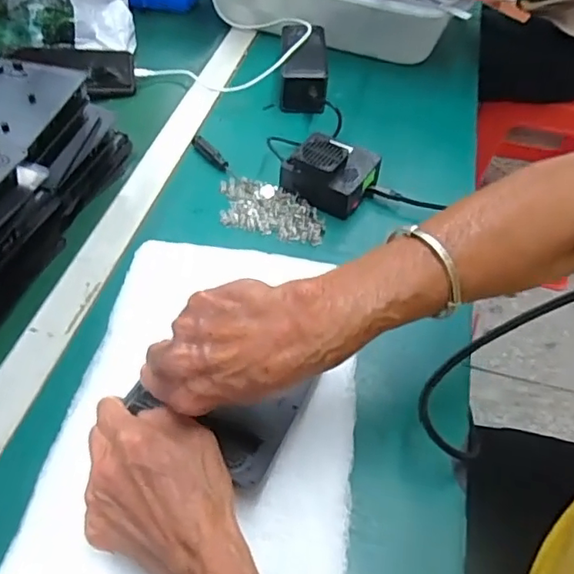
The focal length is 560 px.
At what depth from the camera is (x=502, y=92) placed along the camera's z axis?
1.14 meters

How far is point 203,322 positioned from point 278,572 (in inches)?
5.89

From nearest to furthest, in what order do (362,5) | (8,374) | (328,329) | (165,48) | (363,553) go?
(328,329) → (363,553) → (8,374) → (362,5) → (165,48)

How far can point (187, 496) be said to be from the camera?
1.025 feet

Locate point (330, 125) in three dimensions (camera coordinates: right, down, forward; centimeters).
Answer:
(4.9, -18.8, 64.6)

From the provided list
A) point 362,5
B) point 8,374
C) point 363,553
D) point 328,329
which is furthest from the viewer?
point 362,5

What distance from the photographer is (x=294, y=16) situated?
0.71 metres

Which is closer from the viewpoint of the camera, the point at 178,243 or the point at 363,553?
the point at 363,553

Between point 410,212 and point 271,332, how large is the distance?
0.909 feet

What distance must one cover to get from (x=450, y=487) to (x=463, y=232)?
16.9 centimetres

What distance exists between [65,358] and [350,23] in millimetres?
532

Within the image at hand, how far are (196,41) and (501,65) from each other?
0.64 m

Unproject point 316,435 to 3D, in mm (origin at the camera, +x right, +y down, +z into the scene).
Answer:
(18, 99, 396)

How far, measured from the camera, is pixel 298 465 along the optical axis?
0.38 meters

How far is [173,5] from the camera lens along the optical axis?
81.0 centimetres

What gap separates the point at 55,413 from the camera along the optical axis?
15.74 inches

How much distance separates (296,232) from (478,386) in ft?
3.02

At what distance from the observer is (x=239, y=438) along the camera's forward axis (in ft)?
1.21

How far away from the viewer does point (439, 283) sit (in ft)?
1.08

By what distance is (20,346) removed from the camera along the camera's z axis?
0.44m

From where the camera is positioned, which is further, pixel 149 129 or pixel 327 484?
pixel 149 129

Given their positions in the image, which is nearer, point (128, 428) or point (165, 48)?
point (128, 428)

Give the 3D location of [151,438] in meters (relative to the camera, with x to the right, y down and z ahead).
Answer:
(-0.079, 0.087, 0.329)
